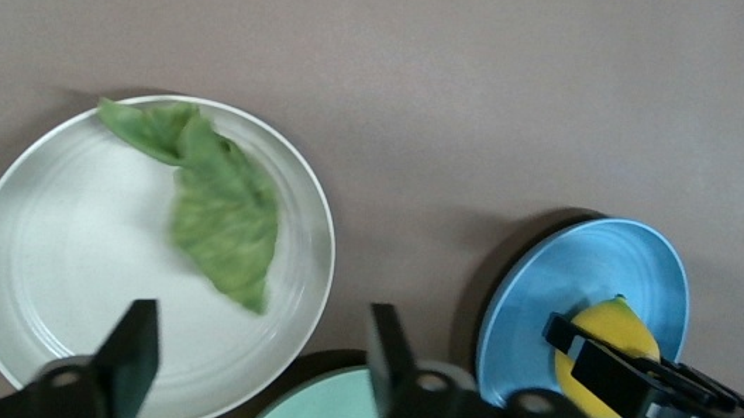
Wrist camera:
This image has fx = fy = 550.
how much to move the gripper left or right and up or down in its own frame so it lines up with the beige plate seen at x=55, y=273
left by 0.124 m, down by 0.025 m

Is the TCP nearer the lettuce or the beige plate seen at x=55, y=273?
the lettuce

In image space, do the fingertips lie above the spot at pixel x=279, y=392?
yes

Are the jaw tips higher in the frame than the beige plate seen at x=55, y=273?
no

